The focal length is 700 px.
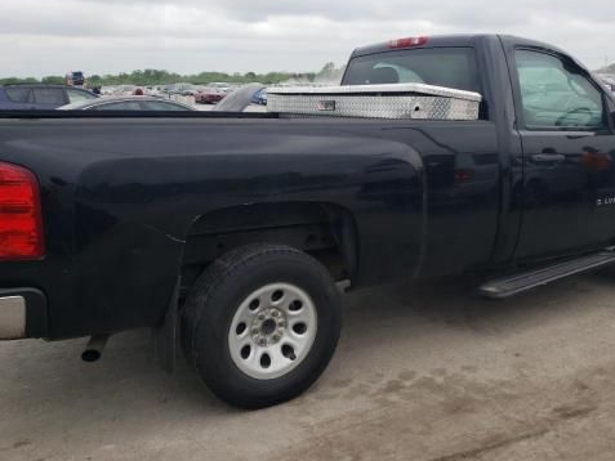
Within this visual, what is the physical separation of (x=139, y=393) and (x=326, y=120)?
69.4 inches

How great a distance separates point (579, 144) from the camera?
456 centimetres

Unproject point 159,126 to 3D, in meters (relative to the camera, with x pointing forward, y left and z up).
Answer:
(3.14, 0.66, 0.46)

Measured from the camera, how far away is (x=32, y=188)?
2.88m

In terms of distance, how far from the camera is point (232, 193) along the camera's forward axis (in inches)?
128

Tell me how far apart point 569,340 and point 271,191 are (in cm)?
229

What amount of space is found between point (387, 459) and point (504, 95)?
93.5 inches

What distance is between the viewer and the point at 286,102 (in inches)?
203

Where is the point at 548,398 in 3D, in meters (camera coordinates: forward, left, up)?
(3.58, -1.24, -0.86)

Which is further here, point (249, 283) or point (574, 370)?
point (574, 370)

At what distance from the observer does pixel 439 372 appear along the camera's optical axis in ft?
13.0

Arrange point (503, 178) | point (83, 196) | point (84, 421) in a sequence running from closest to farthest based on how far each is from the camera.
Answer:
point (83, 196) → point (84, 421) → point (503, 178)

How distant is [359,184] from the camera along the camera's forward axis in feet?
11.8

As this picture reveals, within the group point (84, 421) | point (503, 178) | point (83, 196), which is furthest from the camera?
point (503, 178)

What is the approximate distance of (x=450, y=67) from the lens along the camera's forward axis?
459 cm

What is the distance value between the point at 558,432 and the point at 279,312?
1437 millimetres

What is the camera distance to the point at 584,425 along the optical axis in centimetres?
328

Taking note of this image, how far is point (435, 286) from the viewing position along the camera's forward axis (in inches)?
222

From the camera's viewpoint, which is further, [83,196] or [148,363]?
[148,363]

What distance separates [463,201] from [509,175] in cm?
41

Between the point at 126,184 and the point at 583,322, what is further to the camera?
the point at 583,322

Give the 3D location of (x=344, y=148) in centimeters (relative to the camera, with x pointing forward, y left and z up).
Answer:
(358, -19, 42)

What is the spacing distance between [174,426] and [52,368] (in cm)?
112
